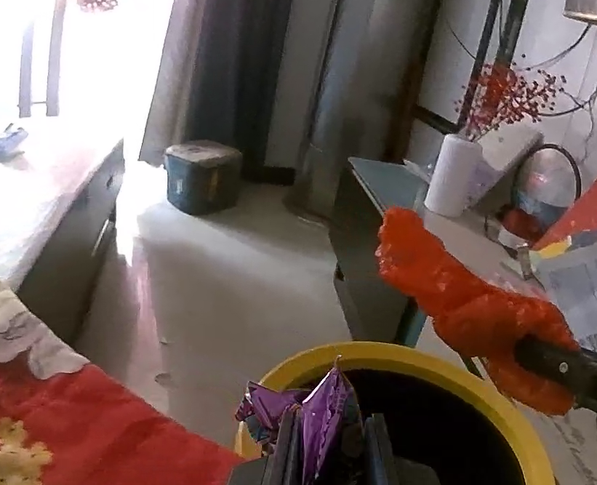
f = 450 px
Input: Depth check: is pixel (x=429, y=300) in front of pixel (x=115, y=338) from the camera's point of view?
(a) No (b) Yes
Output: (b)
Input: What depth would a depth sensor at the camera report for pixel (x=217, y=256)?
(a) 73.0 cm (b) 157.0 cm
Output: (b)
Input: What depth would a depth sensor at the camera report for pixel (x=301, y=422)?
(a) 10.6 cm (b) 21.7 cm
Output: (a)
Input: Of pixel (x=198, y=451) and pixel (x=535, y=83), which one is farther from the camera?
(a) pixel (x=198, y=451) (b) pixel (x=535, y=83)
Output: (b)
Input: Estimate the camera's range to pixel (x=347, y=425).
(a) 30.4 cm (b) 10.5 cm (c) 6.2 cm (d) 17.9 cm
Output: (b)
